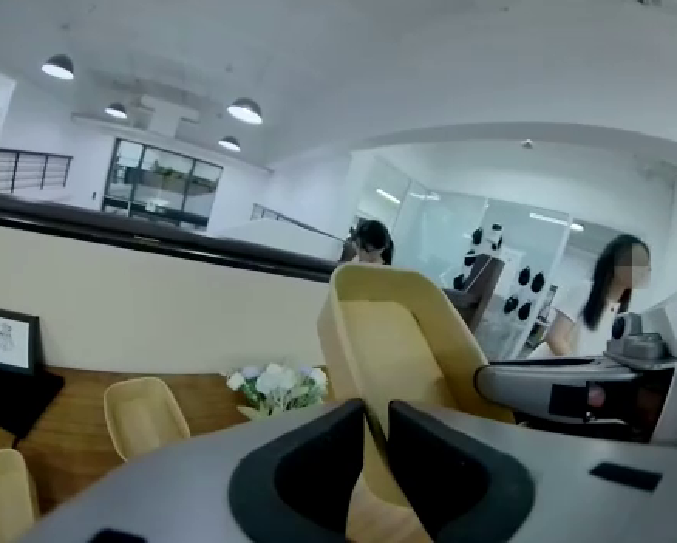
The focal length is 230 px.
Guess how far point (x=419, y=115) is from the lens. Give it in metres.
approximately 1.780 m
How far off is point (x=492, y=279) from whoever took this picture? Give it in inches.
approximately 47.3 in
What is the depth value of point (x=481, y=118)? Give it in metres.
approximately 1.283 m
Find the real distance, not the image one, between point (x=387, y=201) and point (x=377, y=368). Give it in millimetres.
approximately 3980 mm
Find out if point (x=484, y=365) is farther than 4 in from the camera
yes
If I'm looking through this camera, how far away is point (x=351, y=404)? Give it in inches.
approximately 3.9 in
